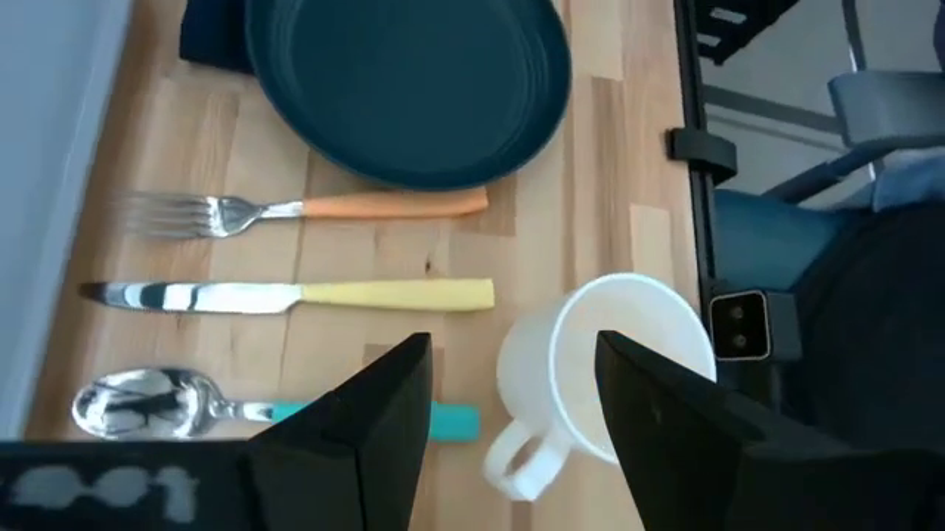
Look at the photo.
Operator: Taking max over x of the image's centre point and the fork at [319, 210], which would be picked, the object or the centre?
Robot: the centre
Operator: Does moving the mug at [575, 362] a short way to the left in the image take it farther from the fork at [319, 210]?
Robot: no
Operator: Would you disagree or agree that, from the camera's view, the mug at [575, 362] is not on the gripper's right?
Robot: disagree
